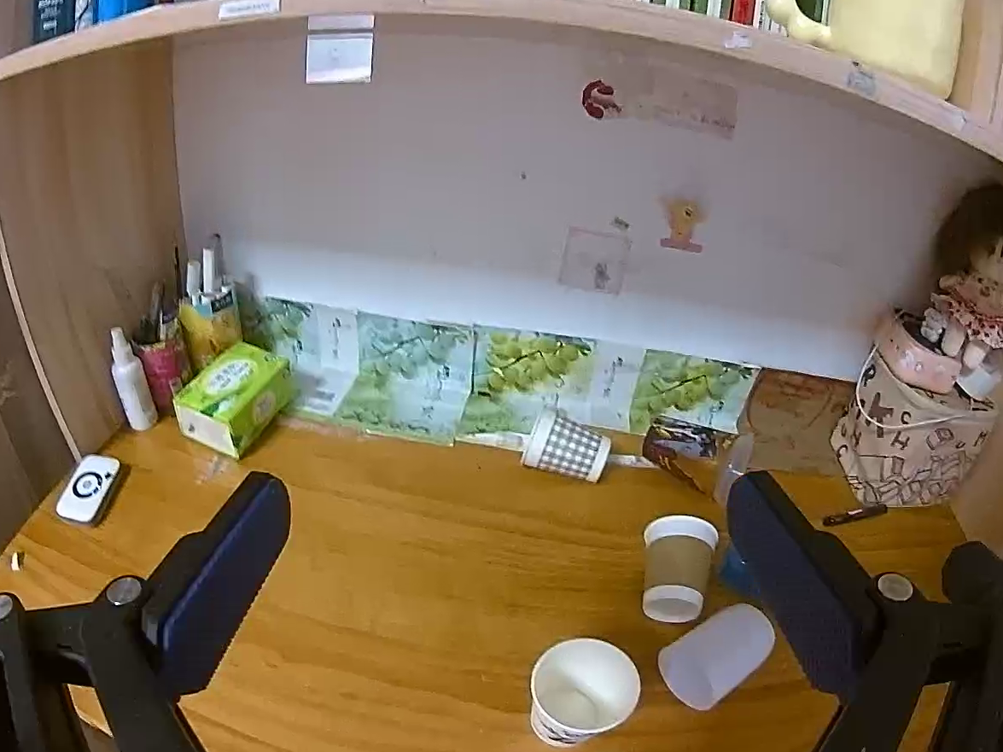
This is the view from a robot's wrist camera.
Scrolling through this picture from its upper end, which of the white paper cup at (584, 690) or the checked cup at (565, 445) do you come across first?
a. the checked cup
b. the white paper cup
a.
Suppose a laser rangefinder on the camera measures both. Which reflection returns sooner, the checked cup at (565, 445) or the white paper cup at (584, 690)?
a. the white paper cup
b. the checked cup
a.
